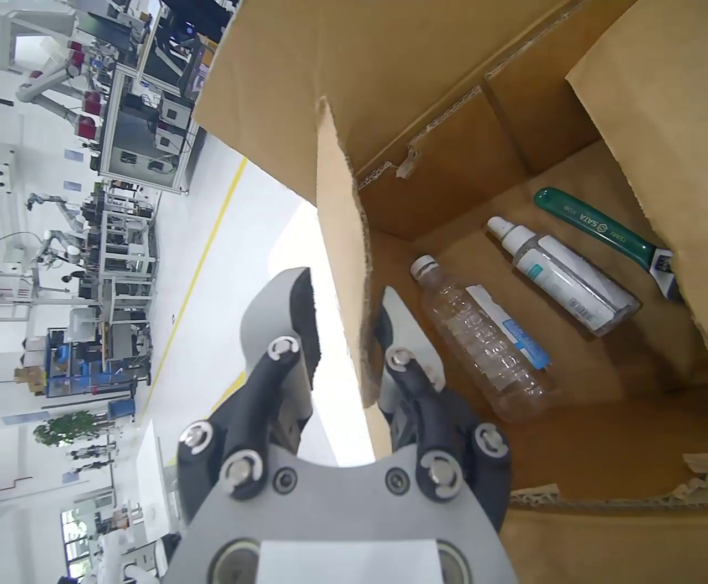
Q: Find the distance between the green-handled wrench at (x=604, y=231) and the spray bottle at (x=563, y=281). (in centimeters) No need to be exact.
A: around 6 centimeters
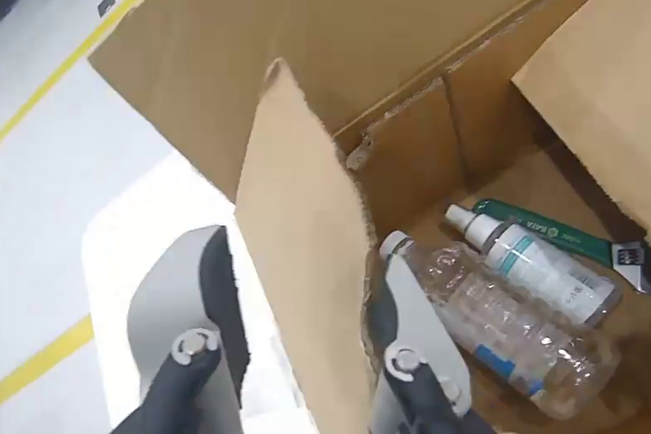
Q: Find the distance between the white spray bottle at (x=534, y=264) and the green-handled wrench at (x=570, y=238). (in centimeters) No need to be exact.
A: around 6 centimeters
